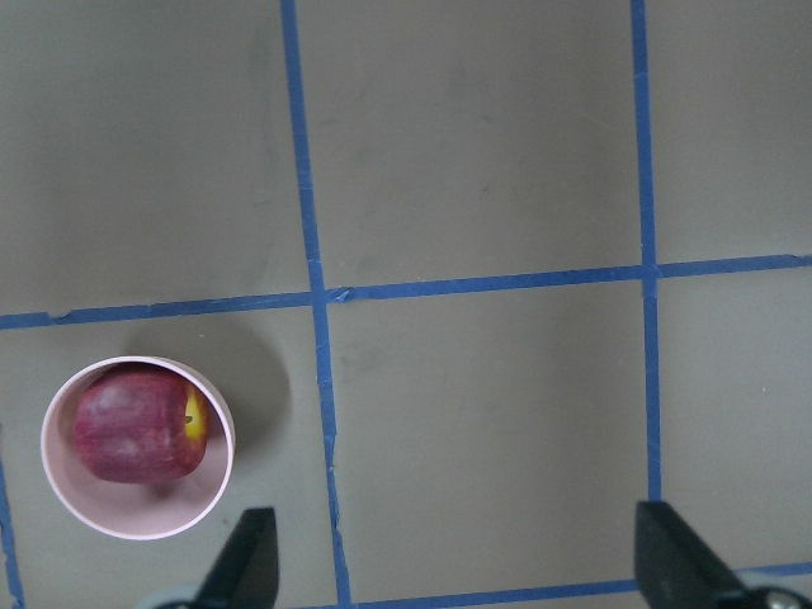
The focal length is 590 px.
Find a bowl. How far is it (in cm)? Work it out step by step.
Pixel: (122, 510)
Endpoints: (137, 357), (137, 539)
Size in the image = 539 − 357 = 182 px
Physical size ≈ 11.6 cm
Depth = focal length × physical size ÷ size in the image = 590 × 11.6 ÷ 182 = 37.6 cm
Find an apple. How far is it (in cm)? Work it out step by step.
Pixel: (142, 418)
Endpoints: (136, 482), (145, 364)
Size in the image = √((145 − 136)² + (482 − 364)²) = 118 px
Physical size ≈ 7.3 cm
Depth = focal length × physical size ÷ size in the image = 590 × 7.3 ÷ 118 = 36.5 cm
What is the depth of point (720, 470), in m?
0.43
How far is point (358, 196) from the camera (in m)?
0.40
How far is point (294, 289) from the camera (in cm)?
40.8
